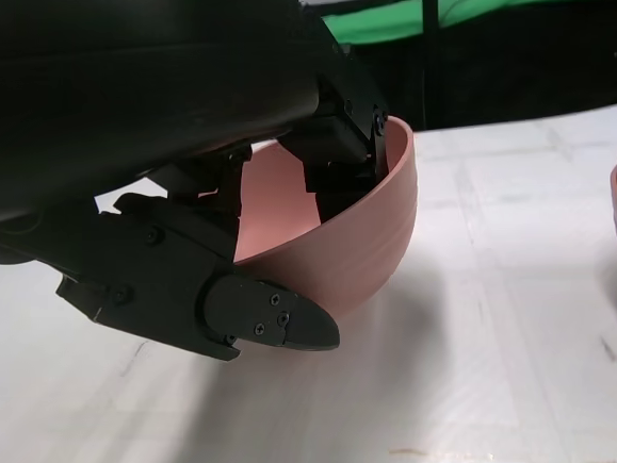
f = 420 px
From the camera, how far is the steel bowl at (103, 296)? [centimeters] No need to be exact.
I don't see the steel bowl anywhere in the frame.

